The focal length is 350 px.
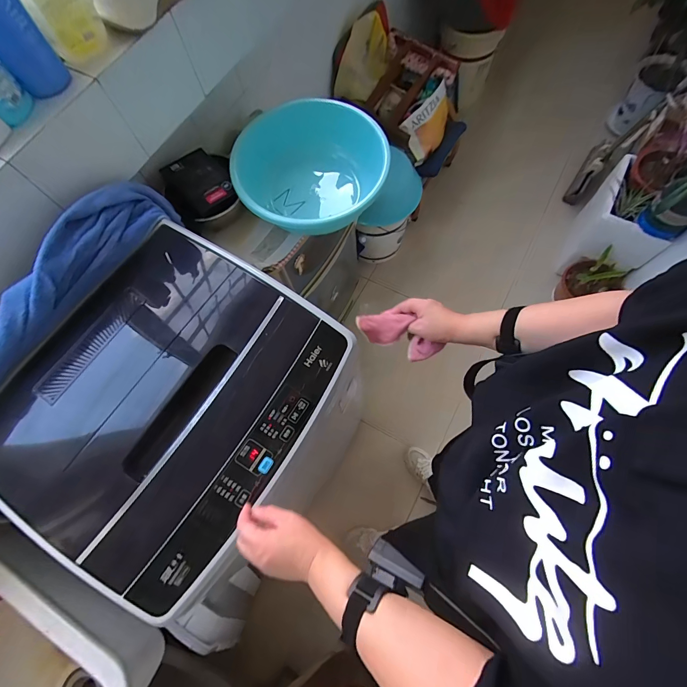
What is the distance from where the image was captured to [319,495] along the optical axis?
1.439m

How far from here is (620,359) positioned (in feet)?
0.903

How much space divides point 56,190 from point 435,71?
3.520 feet

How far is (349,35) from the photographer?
1.015 meters

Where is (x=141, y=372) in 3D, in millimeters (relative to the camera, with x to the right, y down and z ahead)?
(-679, 96, 1163)

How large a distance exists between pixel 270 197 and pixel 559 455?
0.815 meters

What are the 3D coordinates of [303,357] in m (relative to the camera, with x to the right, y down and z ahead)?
(-0.068, 0.024, 0.589)

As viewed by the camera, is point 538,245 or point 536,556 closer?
point 536,556

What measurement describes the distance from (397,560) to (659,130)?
1374mm

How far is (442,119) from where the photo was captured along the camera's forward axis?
3.809 ft

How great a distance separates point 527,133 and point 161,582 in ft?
6.240

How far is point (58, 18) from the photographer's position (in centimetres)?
50.5

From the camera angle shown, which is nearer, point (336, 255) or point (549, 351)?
point (549, 351)

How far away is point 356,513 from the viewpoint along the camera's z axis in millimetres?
1460

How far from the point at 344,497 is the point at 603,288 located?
49.64 inches

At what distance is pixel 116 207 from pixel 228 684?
1.289m

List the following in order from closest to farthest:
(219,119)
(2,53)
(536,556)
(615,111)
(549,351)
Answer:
(536,556)
(549,351)
(2,53)
(219,119)
(615,111)

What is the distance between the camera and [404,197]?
4.001 ft

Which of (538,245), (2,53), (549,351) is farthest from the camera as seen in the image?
(538,245)

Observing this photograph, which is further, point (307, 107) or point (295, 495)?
point (295, 495)

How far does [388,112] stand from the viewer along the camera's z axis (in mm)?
1148

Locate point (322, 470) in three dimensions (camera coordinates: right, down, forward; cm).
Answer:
(-8.9, 53.8, 146.3)

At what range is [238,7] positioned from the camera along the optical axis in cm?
71.9
